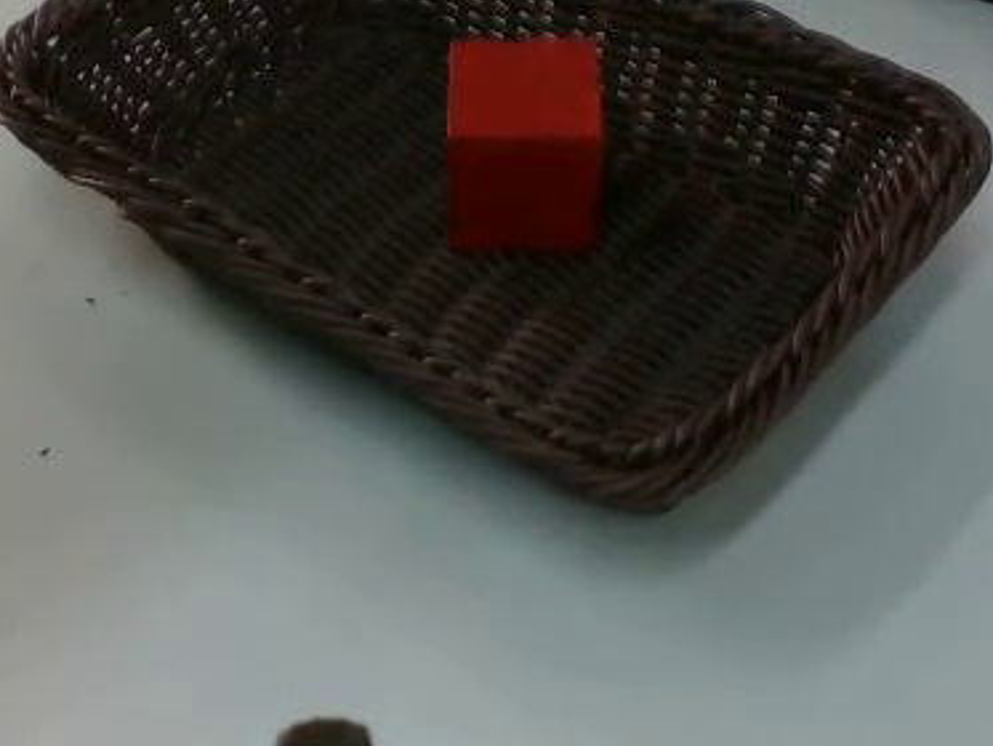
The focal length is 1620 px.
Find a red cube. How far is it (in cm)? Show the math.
Position in the image: (528, 147)
Edge pixels: (525, 41), (525, 249)
Size in the image = 249 - 41 = 208 px
Real size ~ 6.7 cm
Distance from the camera = focal length * real size / size in the image = 1620 * 6.7 / 208 = 52.2 cm
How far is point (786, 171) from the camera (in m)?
0.54
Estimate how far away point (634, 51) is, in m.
0.56
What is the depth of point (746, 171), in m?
0.55
